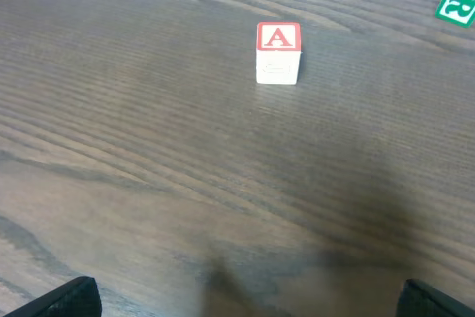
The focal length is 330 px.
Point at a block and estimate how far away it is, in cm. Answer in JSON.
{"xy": [277, 34], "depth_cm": 22.2}
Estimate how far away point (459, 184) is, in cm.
20.0
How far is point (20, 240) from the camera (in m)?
0.19
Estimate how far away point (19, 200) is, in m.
0.20
